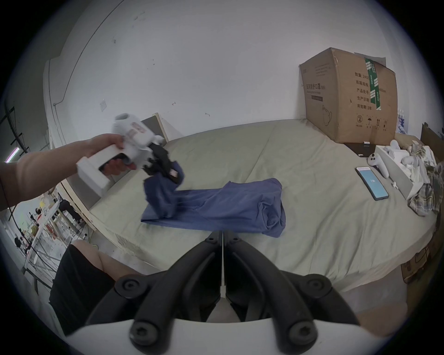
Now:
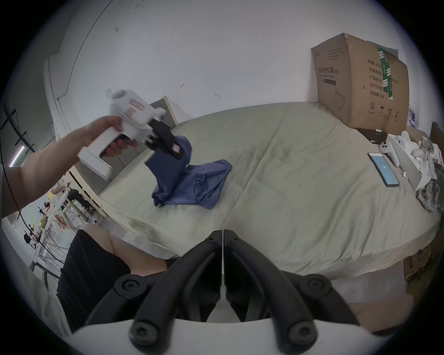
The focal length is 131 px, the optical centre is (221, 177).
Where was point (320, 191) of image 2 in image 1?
[304, 211]
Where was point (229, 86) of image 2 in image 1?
[218, 105]
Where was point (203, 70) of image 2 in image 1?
[194, 88]
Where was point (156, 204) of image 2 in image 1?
[143, 224]
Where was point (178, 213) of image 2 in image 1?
[164, 235]
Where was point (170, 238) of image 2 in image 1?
[156, 259]
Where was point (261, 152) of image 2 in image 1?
[246, 174]
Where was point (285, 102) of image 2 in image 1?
[273, 120]
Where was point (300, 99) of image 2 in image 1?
[288, 116]
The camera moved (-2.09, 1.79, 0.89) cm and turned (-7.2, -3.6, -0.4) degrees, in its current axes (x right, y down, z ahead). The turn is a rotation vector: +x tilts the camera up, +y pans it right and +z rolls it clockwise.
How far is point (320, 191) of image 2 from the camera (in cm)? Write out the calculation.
Same point in image 1: (304, 211)
Lens distortion: too large to triangulate
Depth by eye ≈ 25.9 cm
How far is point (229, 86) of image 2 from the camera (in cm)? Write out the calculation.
Same point in image 1: (218, 105)
Lens distortion: too large to triangulate
Depth by eye ≈ 102.2 cm
